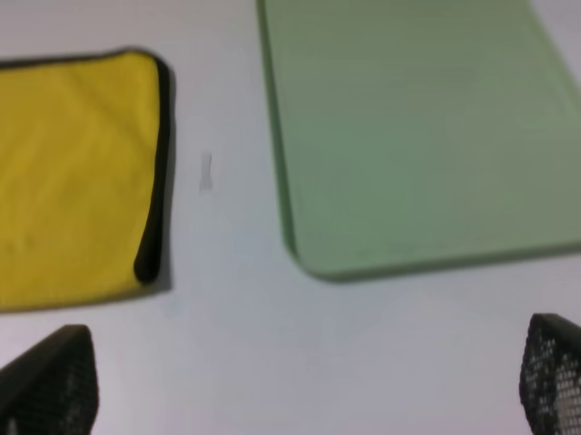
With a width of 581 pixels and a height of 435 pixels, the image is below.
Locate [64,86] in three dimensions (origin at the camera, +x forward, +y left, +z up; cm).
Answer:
(53.5, 21.8, 12.6)

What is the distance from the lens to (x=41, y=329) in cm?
39.9

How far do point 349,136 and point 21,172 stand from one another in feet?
0.928

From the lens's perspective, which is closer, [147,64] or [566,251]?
[566,251]

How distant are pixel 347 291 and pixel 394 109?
0.186m

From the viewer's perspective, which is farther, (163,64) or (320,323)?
(163,64)

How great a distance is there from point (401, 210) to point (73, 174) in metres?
0.275

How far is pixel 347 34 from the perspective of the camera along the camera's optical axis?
55.7 cm

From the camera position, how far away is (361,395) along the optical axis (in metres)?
0.359

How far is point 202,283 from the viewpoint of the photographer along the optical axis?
1.351 feet

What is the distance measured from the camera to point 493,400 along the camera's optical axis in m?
0.353

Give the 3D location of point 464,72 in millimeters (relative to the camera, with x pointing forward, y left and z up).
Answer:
(516, -159, 135)

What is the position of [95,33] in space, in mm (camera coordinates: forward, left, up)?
(583, 205, 193)

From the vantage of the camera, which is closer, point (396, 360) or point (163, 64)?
point (396, 360)

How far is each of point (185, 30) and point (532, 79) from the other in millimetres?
343

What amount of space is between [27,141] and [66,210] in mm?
95

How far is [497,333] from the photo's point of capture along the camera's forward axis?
37.6cm

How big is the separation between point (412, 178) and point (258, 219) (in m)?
0.130

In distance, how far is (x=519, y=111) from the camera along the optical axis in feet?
1.588

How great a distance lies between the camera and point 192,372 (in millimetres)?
374

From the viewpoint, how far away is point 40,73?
0.547 m
